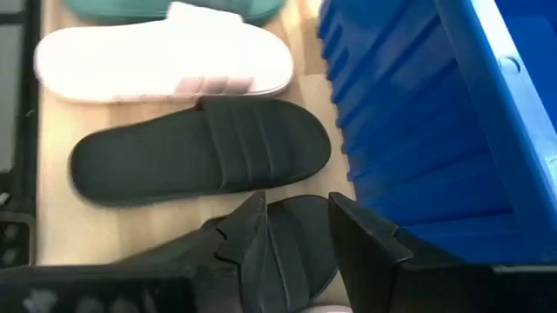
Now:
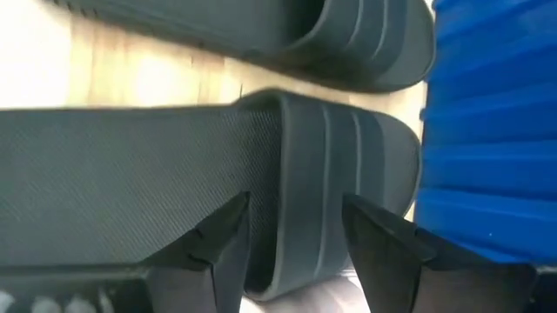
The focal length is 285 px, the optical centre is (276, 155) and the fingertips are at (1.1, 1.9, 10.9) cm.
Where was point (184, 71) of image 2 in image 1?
[177, 215]
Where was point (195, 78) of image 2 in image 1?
[184, 216]
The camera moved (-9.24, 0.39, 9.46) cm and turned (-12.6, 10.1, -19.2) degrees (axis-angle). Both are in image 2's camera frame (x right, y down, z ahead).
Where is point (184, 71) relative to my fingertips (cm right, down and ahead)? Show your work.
In image 1: (177, 215)
Lens distortion: small
Without the rotation = (177, 215) rotated by (12.6, -10.1, 19.2) degrees = (113, 108)
Disparity in x = 113 − 184 = -71 px
Pixels from centre = 113 − 276 = -163 px
Depth = (focal length × move right − pixels from centre × move ahead) ÷ disparity = (285 × (-9.24) − (-163) × 9.46) ÷ (-71) = (-2633.4 − (-1541.98)) ÷ (-71) = -1091.42 ÷ (-71) = 15.4 cm
Right of the camera = (x − centre x) × depth ÷ focal length = (184 − 276) × 15.4 ÷ 285 = -5.0 cm
Down from the camera = (y − centre y) × depth ÷ focal length = (71 − 155) × 15.4 ÷ 285 = -4.5 cm
Offset = (right, down, depth) − fingertips = (-5.0, -4.5, 15.4) − (1.1, 1.9, 10.9) = (-6.1, -6.4, 4.5) cm
Would the fingertips close on that exact spot? no
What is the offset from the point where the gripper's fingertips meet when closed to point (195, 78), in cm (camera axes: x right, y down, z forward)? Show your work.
In image 1: (184, 216)
Lens distortion: small
Without the rotation = (184, 216) rotated by (12.6, -10.1, 19.2) degrees = (121, 111)
Disparity in x = 121 − 195 = -74 px
Pixels from centre = 121 − 276 = -155 px
Depth = (focal length × move right − pixels from centre × move ahead) ÷ disparity = (285 × (-9.24) − (-155) × 9.46) ÷ (-74) = (-2633.4 − (-1466.3)) ÷ (-74) = -1167.1 ÷ (-74) = 15.8 cm
Right of the camera = (x − centre x) × depth ÷ focal length = (195 − 276) × 15.8 ÷ 285 = -4.5 cm
Down from the camera = (y − centre y) × depth ÷ focal length = (78 − 155) × 15.8 ÷ 285 = -4.3 cm
Offset = (right, down, depth) − fingertips = (-4.5, -4.3, 15.8) − (1.1, 1.9, 10.9) = (-5.6, -6.2, 4.9) cm
Would the fingertips close on that exact spot? no
